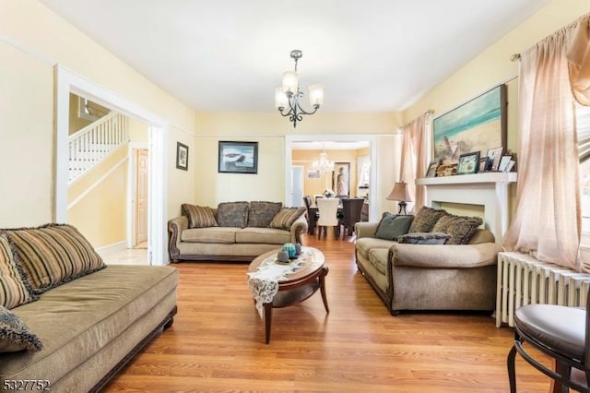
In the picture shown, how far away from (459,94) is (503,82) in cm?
79

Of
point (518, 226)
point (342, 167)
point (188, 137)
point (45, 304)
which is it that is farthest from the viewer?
point (342, 167)

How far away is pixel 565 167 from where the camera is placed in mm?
2012

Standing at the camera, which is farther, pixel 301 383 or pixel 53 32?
pixel 53 32

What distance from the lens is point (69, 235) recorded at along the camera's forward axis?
2.18 m

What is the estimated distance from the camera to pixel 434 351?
2068 millimetres

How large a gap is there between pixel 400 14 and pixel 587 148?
1.68 m

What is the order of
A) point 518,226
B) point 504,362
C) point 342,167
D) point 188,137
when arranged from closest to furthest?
point 504,362 < point 518,226 < point 188,137 < point 342,167

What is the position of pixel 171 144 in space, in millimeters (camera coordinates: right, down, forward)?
(-2006, -849, 4699)

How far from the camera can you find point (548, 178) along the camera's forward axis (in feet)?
7.05

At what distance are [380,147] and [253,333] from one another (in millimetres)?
4310

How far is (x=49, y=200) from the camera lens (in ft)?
8.02

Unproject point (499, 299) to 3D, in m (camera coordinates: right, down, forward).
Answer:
(1.73, 0.87, 2.45)

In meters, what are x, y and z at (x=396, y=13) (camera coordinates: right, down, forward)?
(0.84, -1.51, 2.38)

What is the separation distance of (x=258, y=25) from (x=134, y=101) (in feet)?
6.58

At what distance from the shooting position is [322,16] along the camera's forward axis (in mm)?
2426

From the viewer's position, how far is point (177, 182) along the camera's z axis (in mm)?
4906

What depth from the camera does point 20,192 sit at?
2191mm

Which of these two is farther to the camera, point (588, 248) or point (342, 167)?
point (342, 167)

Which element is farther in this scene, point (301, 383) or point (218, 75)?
point (218, 75)

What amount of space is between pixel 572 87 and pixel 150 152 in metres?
4.66

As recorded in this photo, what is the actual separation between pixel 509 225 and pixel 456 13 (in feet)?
6.28

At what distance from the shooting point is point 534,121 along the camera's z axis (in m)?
2.25
